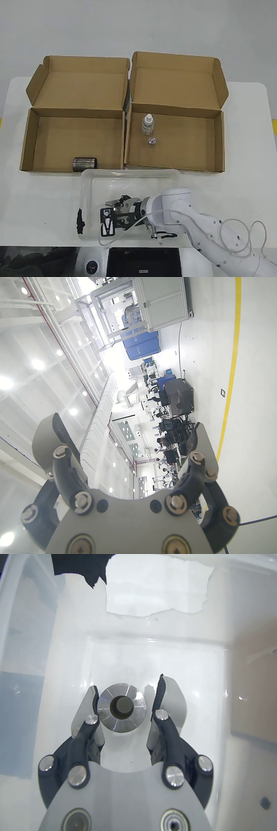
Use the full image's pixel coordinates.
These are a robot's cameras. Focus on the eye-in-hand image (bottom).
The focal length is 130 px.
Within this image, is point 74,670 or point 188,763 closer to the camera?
point 188,763

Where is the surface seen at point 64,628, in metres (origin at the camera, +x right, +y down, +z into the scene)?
(-0.087, -0.075, 0.141)

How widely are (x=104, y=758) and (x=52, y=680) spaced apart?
0.107 metres

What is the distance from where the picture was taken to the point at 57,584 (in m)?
0.081

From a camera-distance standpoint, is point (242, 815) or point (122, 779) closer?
point (122, 779)

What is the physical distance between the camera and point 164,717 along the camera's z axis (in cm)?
8.9

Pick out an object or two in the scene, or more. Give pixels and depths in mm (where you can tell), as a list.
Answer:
- shiny metal bushing (123,707): 97 mm
- clear plastic bin (256,616)

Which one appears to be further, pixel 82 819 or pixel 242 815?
pixel 242 815

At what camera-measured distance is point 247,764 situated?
120 mm

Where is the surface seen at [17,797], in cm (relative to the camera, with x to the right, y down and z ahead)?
(-14.3, 12.6, 13.8)

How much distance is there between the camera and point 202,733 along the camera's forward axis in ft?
0.493

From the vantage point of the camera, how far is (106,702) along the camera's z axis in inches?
3.79

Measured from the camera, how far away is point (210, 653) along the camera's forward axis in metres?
0.153

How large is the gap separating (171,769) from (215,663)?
5.45 inches

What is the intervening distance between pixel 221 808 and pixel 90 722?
0.180 metres

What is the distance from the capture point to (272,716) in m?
0.101

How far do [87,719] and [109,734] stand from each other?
2.60 inches

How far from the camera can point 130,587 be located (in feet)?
0.281
